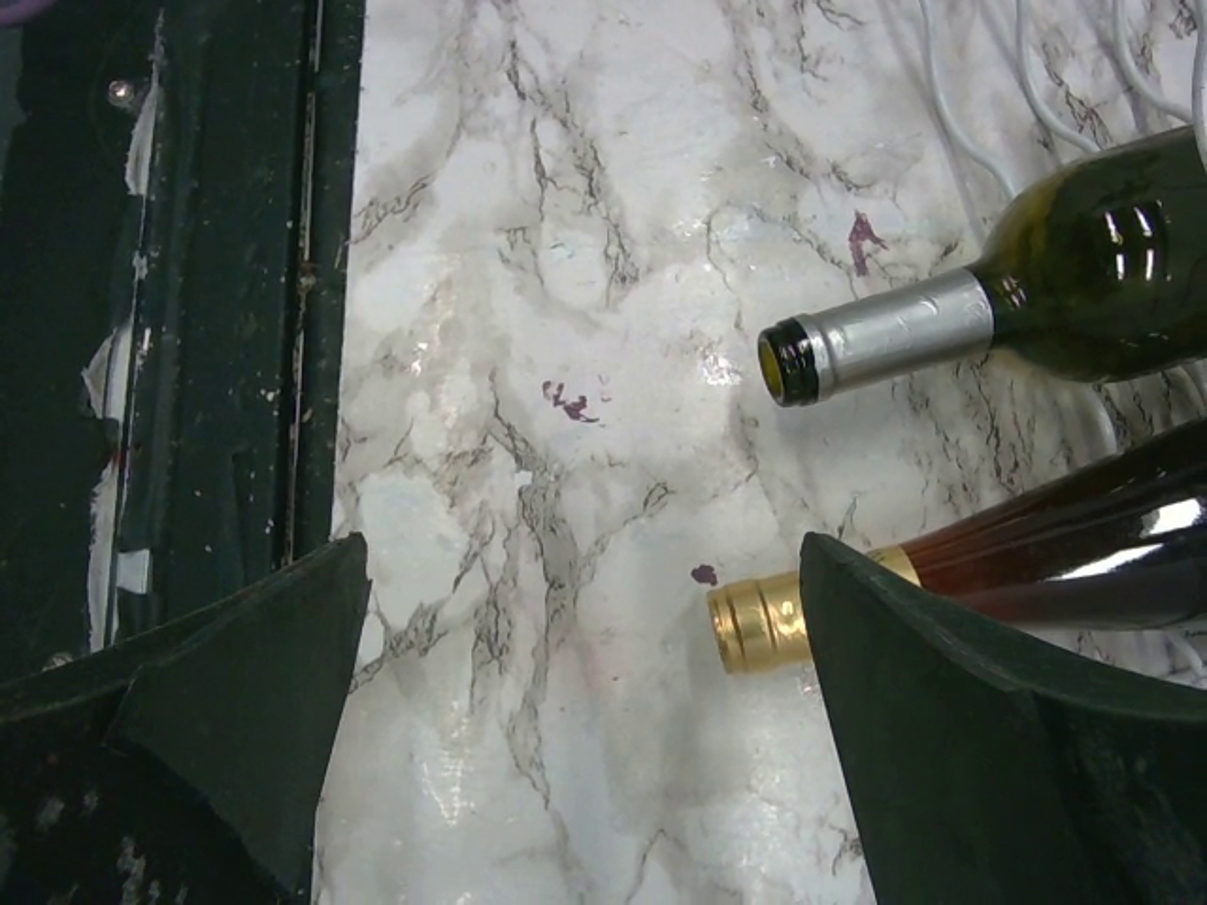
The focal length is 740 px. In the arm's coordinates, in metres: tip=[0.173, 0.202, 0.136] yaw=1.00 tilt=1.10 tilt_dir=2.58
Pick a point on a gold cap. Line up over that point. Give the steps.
Gold cap: at (760, 630)
Going straight down, the gripper lands at: (598, 588)
Offset right in the picture ~ 0.051 m
Offset up in the picture ~ -0.015 m
Picture right, in the arm's axes = (cos(yaw), sin(yaw)) = (cos(1.00), sin(1.00)) = (0.540, 0.841)
Picture up, in the arm's axes = (-sin(yaw), cos(yaw)) = (-0.841, 0.540)
Move = offset right * picture right + offset up * picture up = 0.051 * (0.540, 0.841) + (-0.015) * (-0.841, 0.540) = (0.040, 0.035) m
New position = tip + move = (0.173, 0.202) + (0.040, 0.035) = (0.213, 0.237) m
Length of the move = sqrt(0.040**2 + 0.035**2) = 0.053 m
Lined up before moving (within 0.02 m)? 0.053 >= 0.02, so no
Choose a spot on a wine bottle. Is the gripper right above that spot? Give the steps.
Wine bottle: at (1087, 283)
Going straight down, the gripper lands at: (598, 588)
Offset right in the picture ~ 0.151 m
Offset up in the picture ~ 0.086 m
Picture right, in the arm's axes = (cos(yaw), sin(yaw)) = (cos(1.00), sin(1.00)) = (0.540, 0.841)
Picture up, in the arm's axes = (-sin(yaw), cos(yaw)) = (-0.841, 0.540)
Move = offset right * picture right + offset up * picture up = 0.151 * (0.540, 0.841) + 0.086 * (-0.841, 0.540) = (0.009, 0.173) m
New position = tip + move = (0.173, 0.202) + (0.009, 0.173) = (0.182, 0.375) m
Length of the move = sqrt(0.009**2 + 0.173**2) = 0.173 m
Lined up (within 0.02 m)? 0.173 >= 0.02, so no
